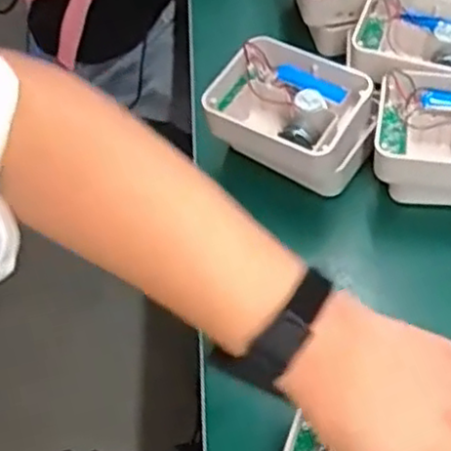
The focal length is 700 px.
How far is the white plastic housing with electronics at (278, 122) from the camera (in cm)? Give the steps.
Edges: (215, 77), (368, 157)
Actual span: about 15.8 cm
Span in pixels = sqrt((368 - 215)^2 + (157 - 77)^2) = 173 px
Depth = focal length * actual span / span in pixels = 700 * 15.8 / 173 = 63.9 cm
